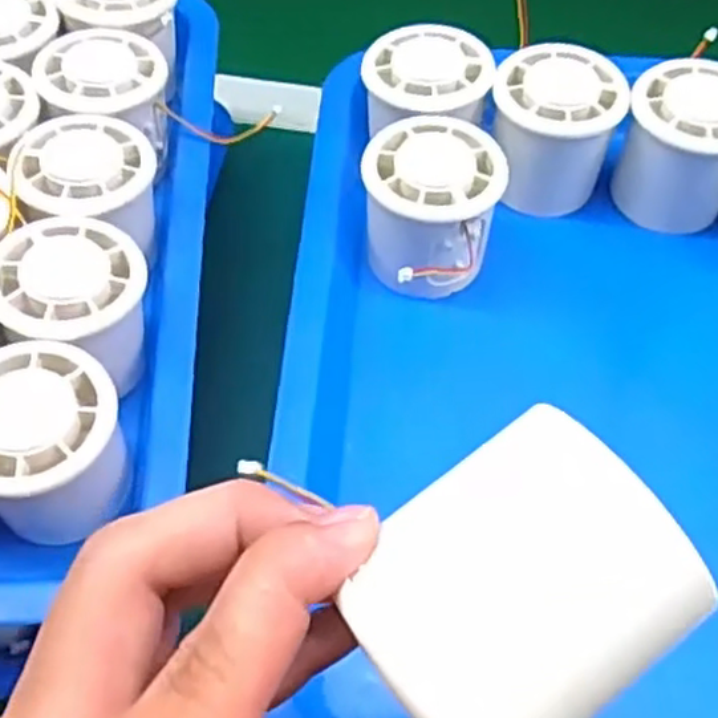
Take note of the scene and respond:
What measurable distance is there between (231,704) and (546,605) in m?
0.057

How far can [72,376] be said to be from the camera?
0.998 feet

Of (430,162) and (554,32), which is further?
(554,32)

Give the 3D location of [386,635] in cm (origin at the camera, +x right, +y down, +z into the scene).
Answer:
(0.5, 4.8, 15.9)

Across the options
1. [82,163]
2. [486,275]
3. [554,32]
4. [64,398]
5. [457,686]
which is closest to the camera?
[457,686]

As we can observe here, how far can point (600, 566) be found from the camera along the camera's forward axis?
0.535 ft

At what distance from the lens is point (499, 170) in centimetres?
35.7

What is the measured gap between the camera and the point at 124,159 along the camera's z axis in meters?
0.362

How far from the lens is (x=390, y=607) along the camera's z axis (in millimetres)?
163

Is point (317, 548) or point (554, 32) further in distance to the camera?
point (554, 32)

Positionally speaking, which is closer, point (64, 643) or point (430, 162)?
point (64, 643)

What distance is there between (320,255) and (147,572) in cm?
21.4

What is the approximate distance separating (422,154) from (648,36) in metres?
0.819

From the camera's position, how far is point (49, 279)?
32.2 cm

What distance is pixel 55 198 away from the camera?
345mm

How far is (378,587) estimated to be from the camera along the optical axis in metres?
0.165

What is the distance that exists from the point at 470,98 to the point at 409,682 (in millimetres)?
287

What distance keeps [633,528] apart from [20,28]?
364 millimetres

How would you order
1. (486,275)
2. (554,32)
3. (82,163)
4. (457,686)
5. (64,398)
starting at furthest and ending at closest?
(554,32), (486,275), (82,163), (64,398), (457,686)

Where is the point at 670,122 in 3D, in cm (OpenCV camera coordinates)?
(12.9, -9.8, 37.4)

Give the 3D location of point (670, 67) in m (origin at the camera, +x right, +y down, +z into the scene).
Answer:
(0.135, -0.127, 0.392)

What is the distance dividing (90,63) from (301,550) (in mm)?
298

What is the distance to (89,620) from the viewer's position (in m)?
0.167
